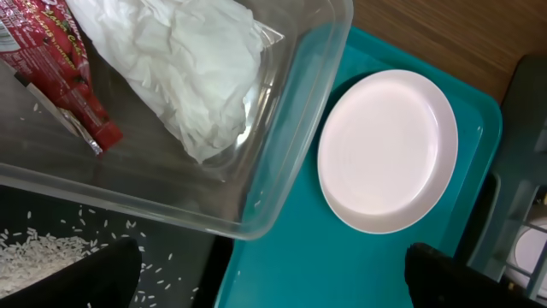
**I wonder which is closer to the gripper fingertips, the red snack wrapper at 43,50 or the large teal tray at 318,264.**
the red snack wrapper

